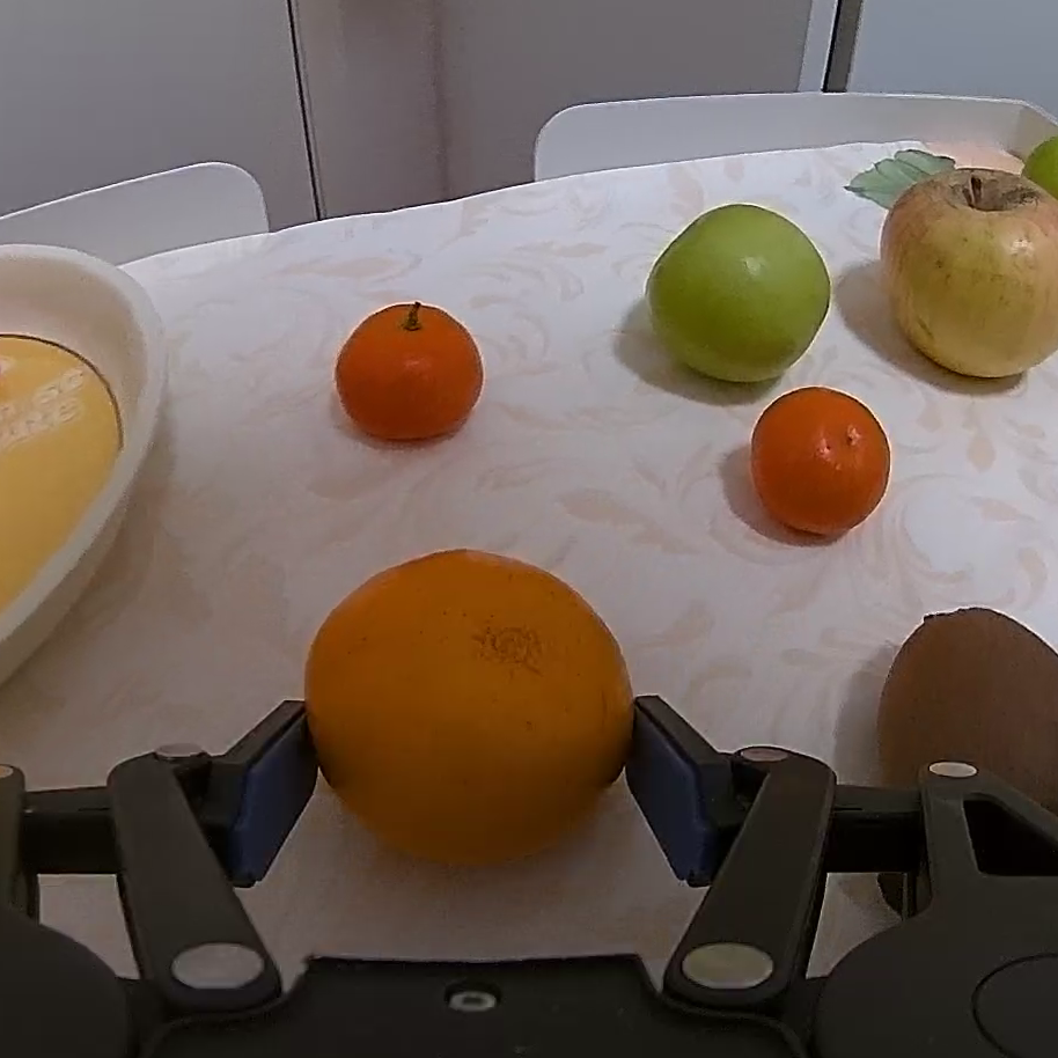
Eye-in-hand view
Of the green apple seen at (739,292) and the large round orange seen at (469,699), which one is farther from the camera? The green apple
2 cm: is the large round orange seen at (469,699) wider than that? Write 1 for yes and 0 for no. 1
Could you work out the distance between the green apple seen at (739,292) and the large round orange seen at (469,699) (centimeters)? 14.6 cm
